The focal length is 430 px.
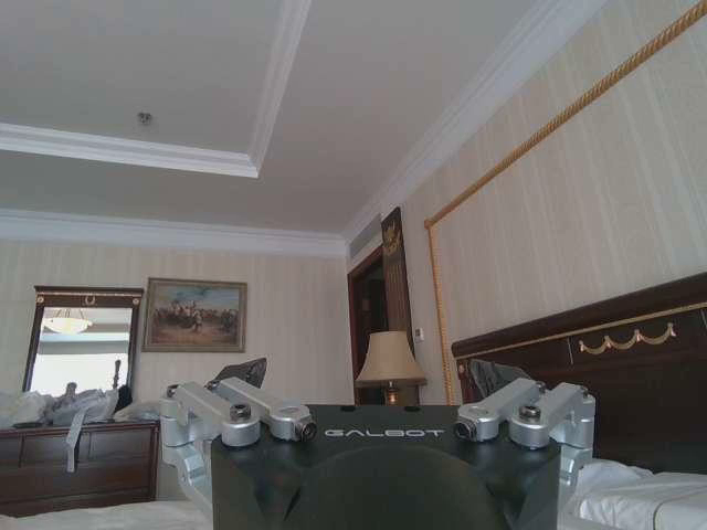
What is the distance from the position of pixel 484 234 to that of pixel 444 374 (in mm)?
846

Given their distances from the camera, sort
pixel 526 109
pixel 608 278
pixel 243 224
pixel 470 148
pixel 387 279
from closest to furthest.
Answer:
pixel 608 278 → pixel 526 109 → pixel 470 148 → pixel 387 279 → pixel 243 224

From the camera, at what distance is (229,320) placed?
3.708 metres

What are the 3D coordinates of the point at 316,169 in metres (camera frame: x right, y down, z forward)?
(-0.228, -0.703, 3.079)

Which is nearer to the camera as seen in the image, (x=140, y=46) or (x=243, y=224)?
(x=140, y=46)

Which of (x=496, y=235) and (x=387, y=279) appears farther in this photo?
(x=387, y=279)

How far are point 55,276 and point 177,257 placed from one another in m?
0.912

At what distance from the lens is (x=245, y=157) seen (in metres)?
3.072

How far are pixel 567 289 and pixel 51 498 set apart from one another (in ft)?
10.056

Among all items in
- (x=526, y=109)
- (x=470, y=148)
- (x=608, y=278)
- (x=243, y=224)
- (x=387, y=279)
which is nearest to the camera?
(x=608, y=278)

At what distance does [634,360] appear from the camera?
4.505ft

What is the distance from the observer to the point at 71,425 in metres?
2.695

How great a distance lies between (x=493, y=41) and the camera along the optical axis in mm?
2050

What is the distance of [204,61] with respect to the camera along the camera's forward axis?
2.203 m

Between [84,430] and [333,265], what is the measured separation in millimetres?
2383

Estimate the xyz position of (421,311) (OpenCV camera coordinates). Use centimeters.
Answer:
(47.1, 28.3, 280.1)

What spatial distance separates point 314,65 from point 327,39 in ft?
0.583

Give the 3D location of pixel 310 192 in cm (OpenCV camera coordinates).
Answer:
(-29.6, -59.5, 340.8)

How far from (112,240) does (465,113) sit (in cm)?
295.3

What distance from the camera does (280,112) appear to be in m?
2.448

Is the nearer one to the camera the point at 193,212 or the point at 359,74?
the point at 359,74

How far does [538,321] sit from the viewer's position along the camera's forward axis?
1.760 metres

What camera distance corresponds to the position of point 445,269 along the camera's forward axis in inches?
100.40
